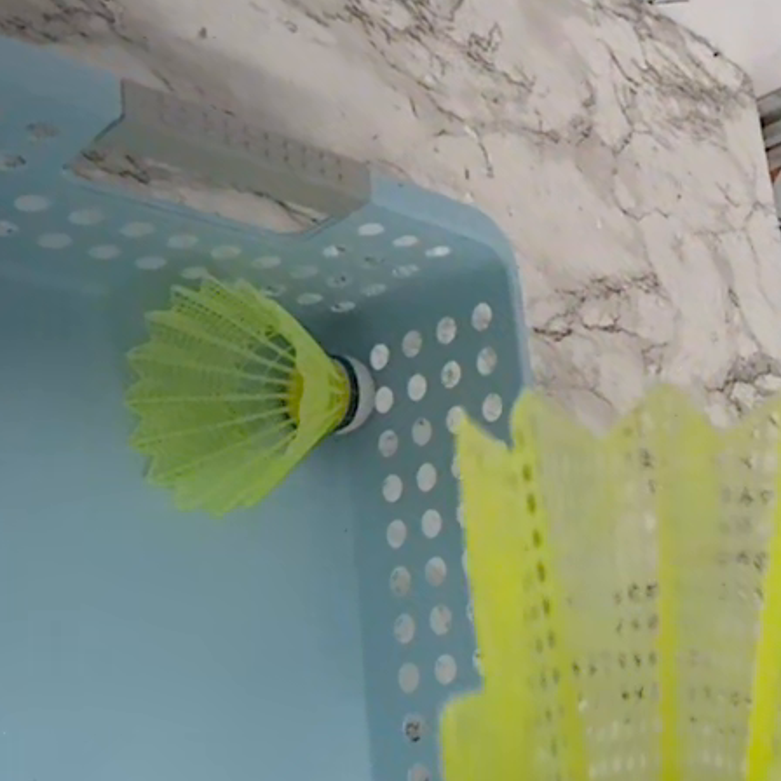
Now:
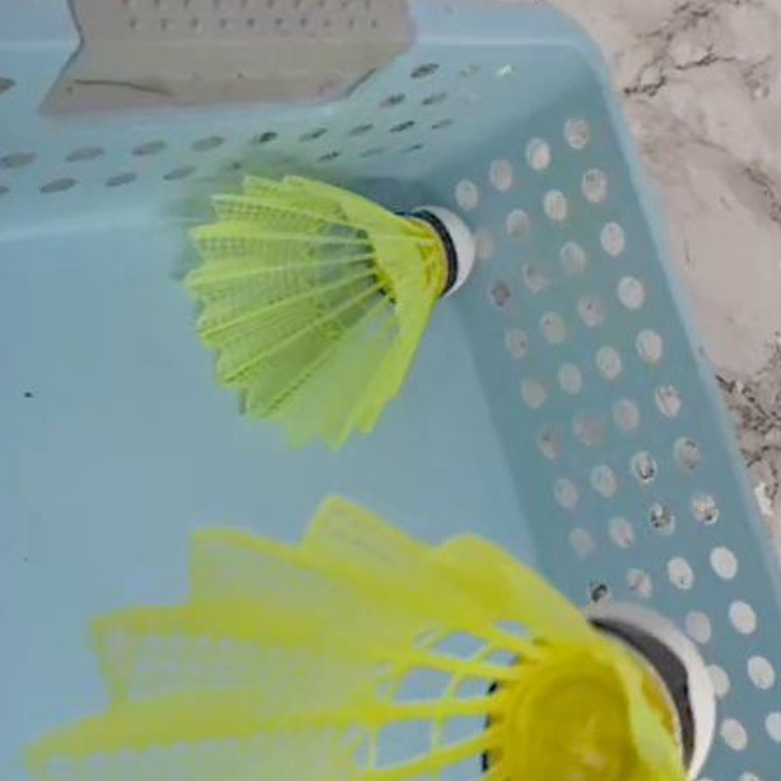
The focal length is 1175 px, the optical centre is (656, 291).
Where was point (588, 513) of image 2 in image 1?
[420, 649]
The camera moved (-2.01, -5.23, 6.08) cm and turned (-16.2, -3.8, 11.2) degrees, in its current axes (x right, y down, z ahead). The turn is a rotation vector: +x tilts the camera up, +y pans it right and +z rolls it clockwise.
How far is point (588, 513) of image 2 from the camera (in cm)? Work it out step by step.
Match in image 1: (420, 649)
Lens distortion: small, but non-square pixels can throw off triangulation
Depth by eye ~ 34.2 cm
